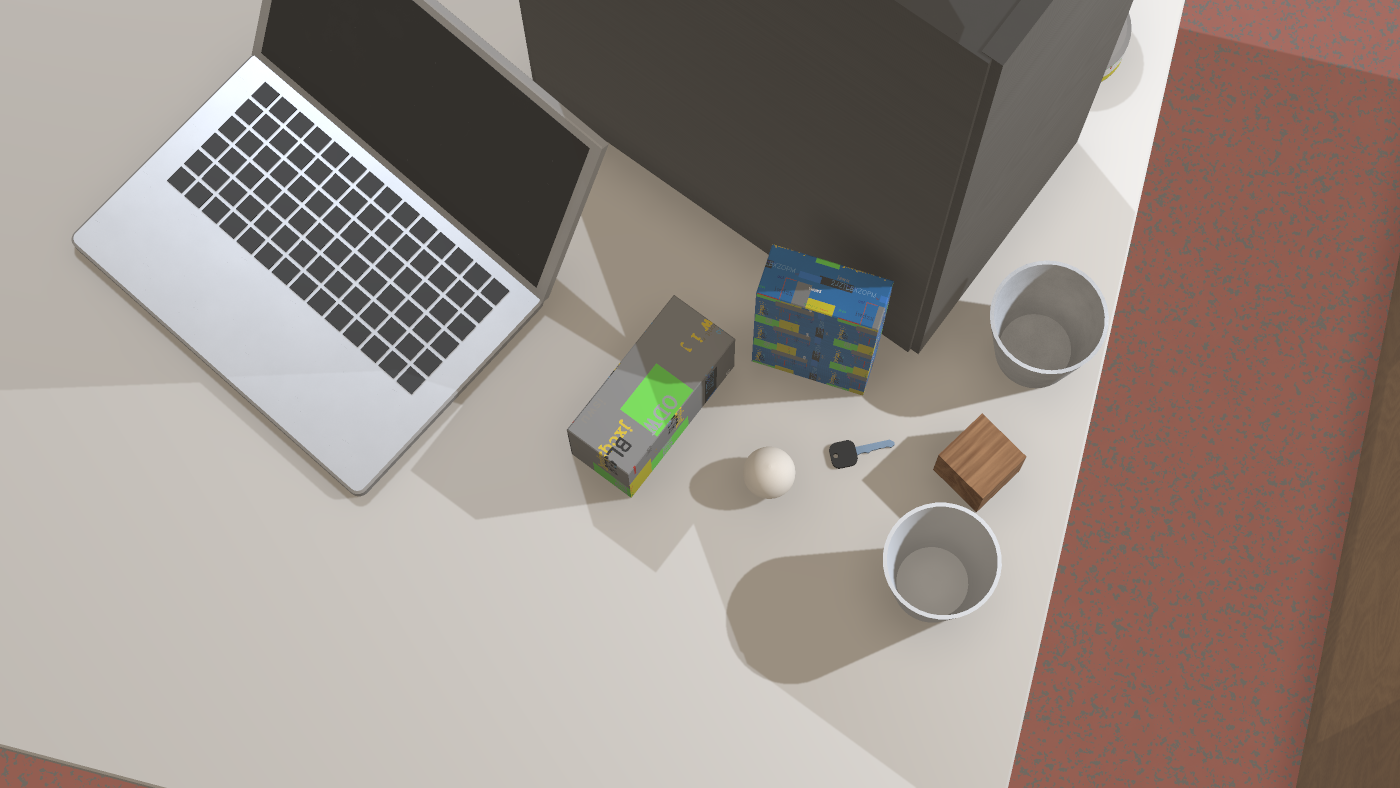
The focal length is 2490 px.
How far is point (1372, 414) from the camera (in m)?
2.531
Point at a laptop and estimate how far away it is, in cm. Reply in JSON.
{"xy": [353, 222], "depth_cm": 194.3}
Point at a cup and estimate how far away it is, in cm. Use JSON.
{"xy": [941, 562], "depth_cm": 188.0}
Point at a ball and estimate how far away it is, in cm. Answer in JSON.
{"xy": [769, 472], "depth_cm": 186.2}
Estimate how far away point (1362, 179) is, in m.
2.619
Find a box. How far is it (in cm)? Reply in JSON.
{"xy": [819, 319], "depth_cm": 176.9}
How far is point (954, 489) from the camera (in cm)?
189.5
